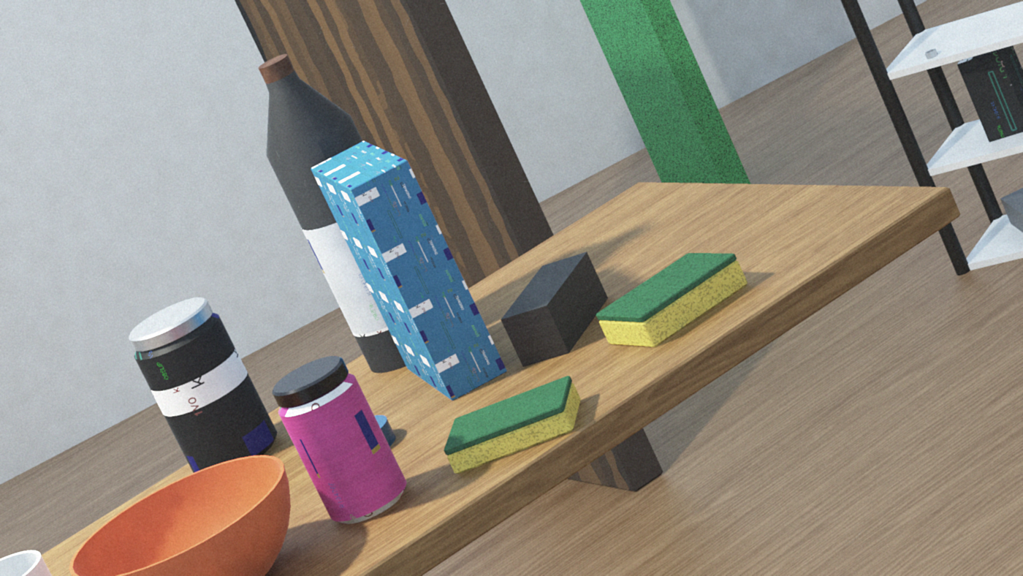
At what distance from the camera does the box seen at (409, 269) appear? 2.66m
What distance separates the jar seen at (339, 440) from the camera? 2.47m
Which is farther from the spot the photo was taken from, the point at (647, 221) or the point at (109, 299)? the point at (109, 299)
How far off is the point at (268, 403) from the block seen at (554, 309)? 2.69m
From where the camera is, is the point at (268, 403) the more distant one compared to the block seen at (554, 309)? yes
